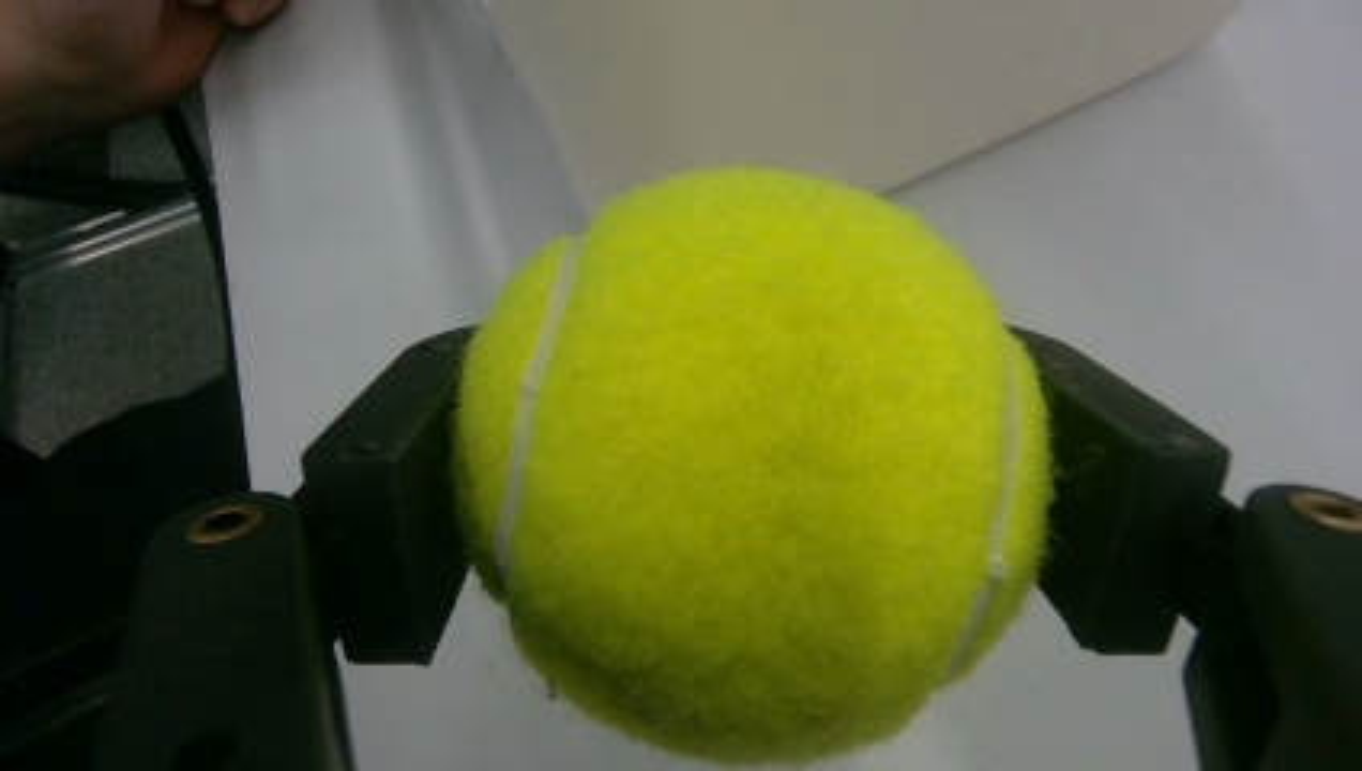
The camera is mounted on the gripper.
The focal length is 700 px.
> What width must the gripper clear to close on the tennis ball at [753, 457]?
5.7 cm
